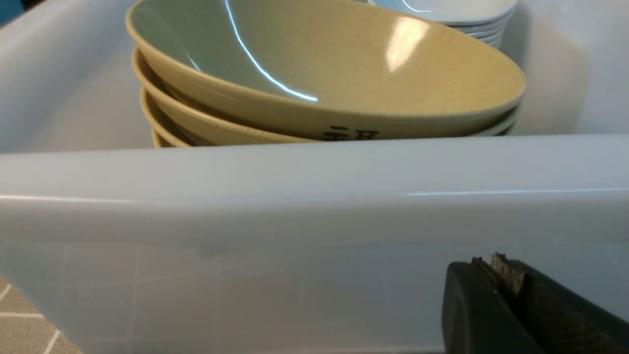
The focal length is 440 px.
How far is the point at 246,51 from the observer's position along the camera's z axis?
0.324 metres

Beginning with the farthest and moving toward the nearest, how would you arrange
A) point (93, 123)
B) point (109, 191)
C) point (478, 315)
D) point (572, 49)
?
1. point (572, 49)
2. point (93, 123)
3. point (109, 191)
4. point (478, 315)

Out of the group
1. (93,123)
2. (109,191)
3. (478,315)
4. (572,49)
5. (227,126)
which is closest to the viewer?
(478,315)

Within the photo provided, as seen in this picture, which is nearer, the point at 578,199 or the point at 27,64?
the point at 578,199

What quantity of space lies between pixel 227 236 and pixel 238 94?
70 mm

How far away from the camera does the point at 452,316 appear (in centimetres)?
11.0

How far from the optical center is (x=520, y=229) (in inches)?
4.78

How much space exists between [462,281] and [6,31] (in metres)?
0.255

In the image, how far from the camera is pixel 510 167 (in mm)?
122

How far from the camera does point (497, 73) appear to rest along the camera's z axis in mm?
274

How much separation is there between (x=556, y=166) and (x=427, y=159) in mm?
35

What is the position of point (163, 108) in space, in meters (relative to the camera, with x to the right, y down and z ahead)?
(-0.073, -0.035, 0.214)

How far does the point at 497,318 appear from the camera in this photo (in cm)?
8.9

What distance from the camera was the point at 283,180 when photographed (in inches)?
4.69

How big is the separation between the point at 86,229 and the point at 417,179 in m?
0.091

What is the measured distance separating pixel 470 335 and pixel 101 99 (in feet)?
0.884

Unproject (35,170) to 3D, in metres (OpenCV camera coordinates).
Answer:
(-0.079, -0.003, 0.126)

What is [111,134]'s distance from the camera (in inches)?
11.39

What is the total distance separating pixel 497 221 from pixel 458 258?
0.064ft

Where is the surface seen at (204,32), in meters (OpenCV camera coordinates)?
(-0.074, -0.100, 0.296)

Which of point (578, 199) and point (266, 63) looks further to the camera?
point (266, 63)

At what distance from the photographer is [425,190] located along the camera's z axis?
11.6 centimetres

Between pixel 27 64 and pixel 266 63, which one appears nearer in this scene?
pixel 27 64
